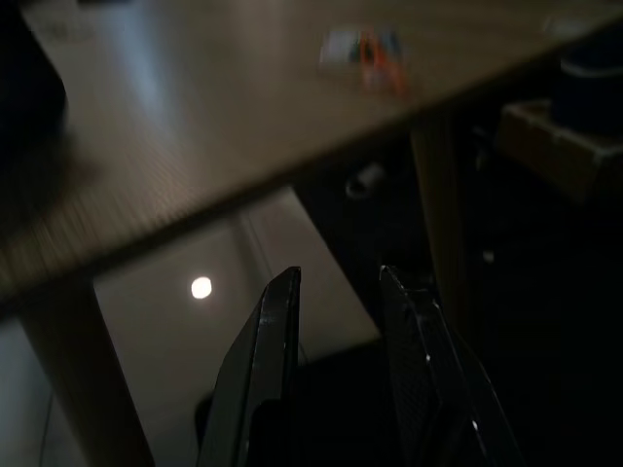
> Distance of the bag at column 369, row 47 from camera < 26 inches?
yes
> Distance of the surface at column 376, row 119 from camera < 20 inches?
yes
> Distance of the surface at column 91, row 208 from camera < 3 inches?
no
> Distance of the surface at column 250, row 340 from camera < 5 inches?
yes
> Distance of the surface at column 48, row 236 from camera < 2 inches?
no
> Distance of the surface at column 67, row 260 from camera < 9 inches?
yes
